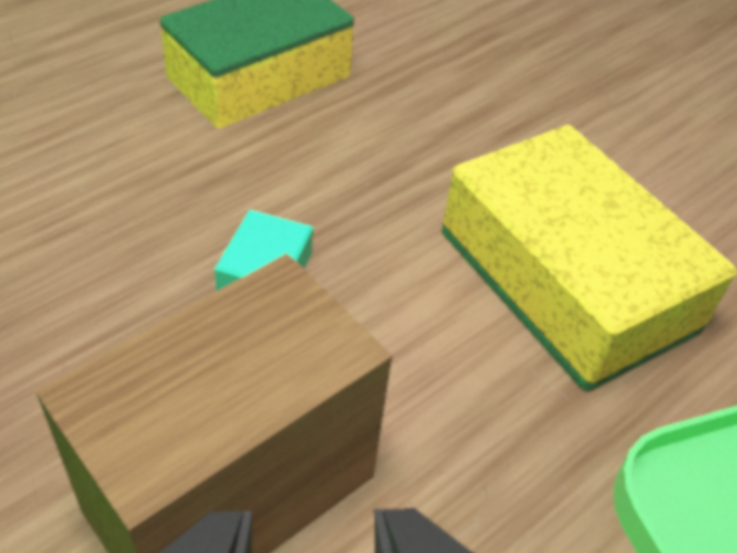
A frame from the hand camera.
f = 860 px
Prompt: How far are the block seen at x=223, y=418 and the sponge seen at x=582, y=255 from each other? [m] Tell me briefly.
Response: It's about 0.163m.

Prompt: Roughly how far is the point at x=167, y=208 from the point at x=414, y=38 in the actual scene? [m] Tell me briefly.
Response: approx 0.192m

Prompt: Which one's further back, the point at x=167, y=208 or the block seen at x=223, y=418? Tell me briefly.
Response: The point at x=167, y=208 is farther.

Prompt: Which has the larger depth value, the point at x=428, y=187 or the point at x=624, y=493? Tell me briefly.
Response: The point at x=428, y=187, it's more distant.

